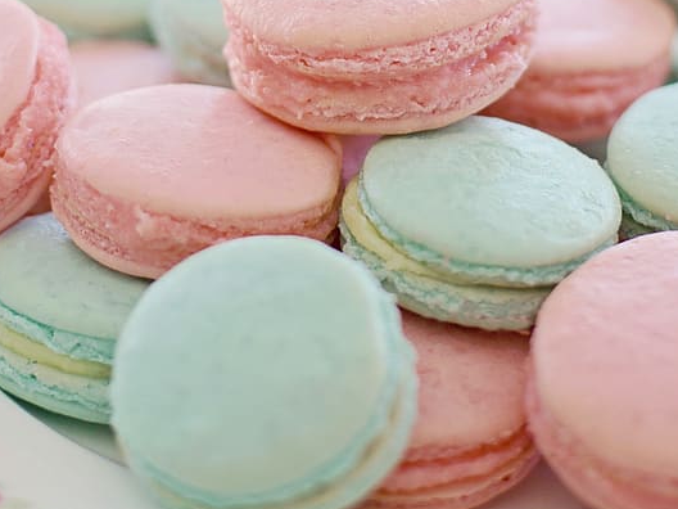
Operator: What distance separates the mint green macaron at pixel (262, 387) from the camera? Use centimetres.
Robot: 36.7 centimetres
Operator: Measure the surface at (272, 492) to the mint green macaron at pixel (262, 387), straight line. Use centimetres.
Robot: 1.6 centimetres
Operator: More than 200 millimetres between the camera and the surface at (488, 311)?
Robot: yes
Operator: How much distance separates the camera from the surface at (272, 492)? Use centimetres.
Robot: 36.0 centimetres
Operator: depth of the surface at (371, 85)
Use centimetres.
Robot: 41.1 centimetres
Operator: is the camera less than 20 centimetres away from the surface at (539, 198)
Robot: no
